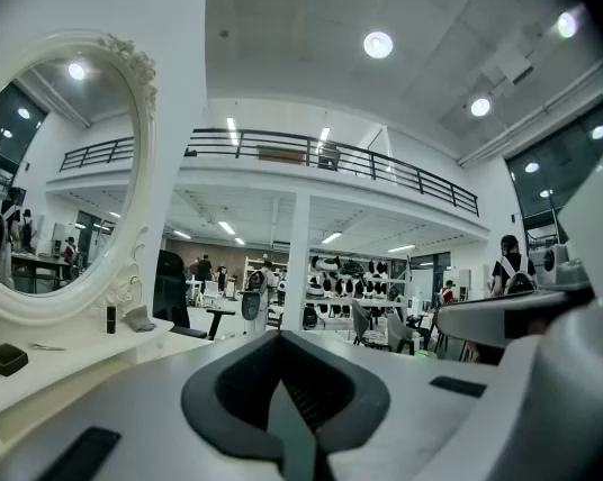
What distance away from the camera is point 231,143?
105.69 inches

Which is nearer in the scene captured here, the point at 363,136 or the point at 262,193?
the point at 262,193

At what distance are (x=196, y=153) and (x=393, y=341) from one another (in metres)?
3.891

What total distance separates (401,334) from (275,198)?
2643 mm

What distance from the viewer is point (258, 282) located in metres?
2.296

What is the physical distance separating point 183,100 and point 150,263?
70.4 cm

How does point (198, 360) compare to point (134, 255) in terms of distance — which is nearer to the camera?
point (198, 360)

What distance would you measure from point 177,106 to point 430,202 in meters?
3.908

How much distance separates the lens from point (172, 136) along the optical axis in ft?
1.683

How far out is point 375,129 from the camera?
3.935 metres

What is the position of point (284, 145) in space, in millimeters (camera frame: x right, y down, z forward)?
(-287, -1755, 2920)

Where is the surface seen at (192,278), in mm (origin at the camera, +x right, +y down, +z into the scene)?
(-3120, 1085, 4263)

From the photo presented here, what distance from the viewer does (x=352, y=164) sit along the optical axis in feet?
10.049

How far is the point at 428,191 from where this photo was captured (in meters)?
3.281

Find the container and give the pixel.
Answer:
(6, 357)

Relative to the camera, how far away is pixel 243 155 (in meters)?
2.642

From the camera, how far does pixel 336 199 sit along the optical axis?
2.669 meters

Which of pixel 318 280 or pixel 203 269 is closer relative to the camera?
pixel 318 280
